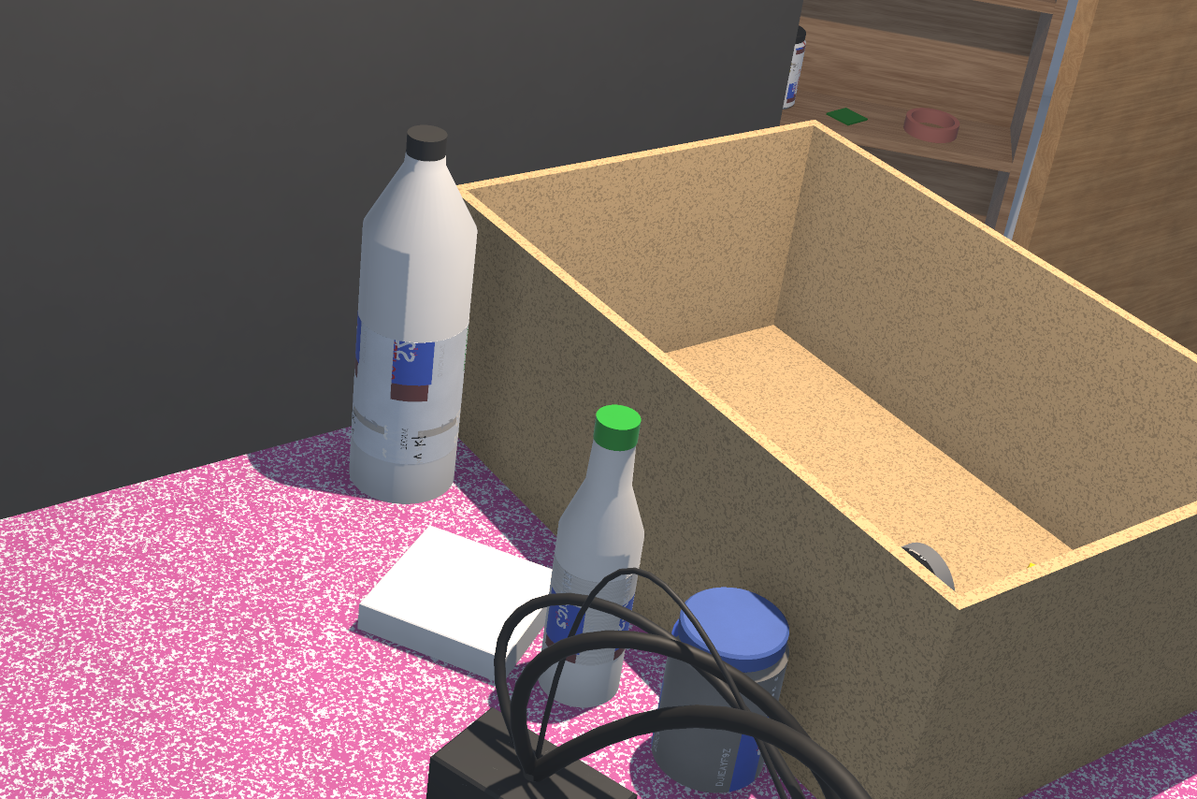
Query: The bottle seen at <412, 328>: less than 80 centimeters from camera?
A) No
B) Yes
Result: A)
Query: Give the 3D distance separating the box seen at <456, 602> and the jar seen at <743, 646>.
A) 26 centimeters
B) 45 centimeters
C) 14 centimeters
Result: A)
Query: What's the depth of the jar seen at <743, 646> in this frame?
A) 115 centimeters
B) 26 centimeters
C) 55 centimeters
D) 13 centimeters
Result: A)
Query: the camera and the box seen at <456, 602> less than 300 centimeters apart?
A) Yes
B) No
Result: A)
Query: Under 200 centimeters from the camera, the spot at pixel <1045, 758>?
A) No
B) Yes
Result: B)
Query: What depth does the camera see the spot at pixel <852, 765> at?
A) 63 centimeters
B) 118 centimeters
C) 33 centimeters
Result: B)
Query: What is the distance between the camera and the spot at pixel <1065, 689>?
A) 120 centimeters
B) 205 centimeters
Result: A)
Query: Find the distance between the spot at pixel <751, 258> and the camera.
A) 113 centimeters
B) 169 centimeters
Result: B)
